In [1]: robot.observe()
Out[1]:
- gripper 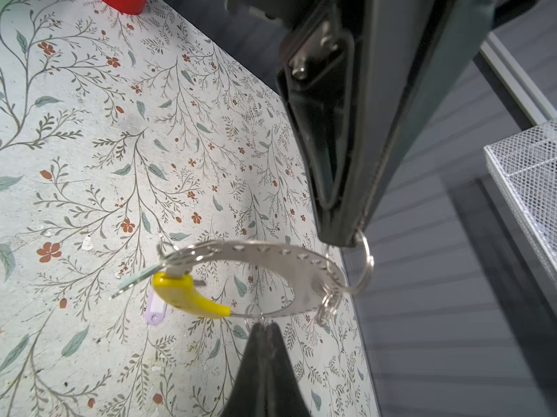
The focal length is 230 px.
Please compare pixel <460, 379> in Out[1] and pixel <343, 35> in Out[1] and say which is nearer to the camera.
pixel <343, 35> in Out[1]
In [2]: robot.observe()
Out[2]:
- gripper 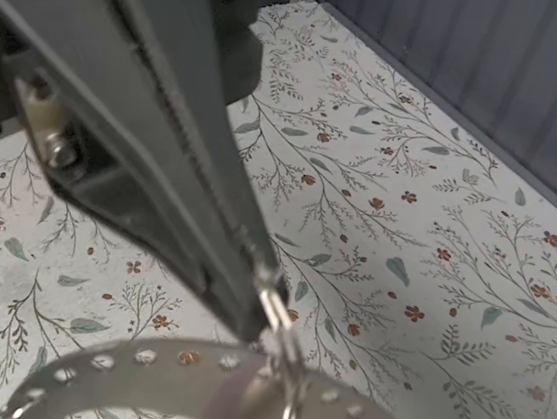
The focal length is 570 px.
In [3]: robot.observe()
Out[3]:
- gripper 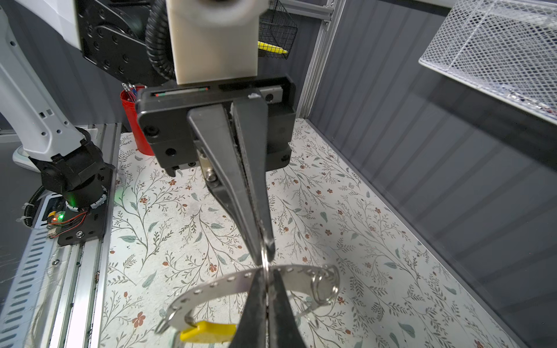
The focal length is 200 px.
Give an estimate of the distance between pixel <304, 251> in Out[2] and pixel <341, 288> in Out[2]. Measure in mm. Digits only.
48
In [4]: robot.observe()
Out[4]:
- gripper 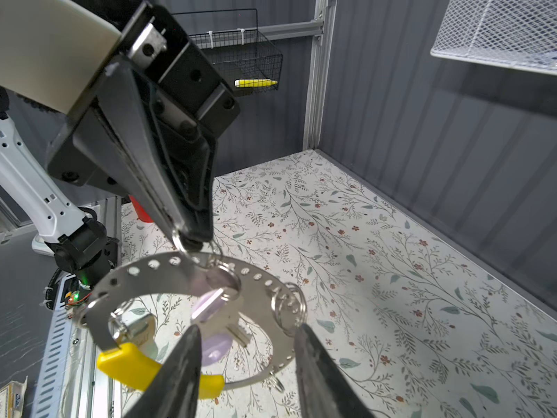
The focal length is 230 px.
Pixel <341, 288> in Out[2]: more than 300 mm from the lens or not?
Yes
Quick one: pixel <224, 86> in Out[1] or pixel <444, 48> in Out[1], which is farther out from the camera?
pixel <224, 86> in Out[1]
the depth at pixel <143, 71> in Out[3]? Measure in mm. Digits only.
177
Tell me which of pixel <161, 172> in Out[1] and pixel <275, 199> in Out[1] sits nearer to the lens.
pixel <161, 172> in Out[1]
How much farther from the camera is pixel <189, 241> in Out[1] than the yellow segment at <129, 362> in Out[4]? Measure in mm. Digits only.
231
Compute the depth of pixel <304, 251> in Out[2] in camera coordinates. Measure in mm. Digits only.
541
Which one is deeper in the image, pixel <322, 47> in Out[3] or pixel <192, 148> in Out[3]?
pixel <322, 47> in Out[3]
